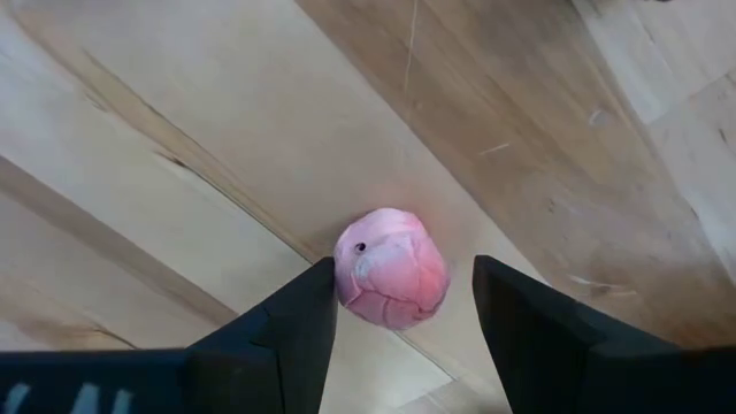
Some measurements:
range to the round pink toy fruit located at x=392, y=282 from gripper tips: 1.7 cm
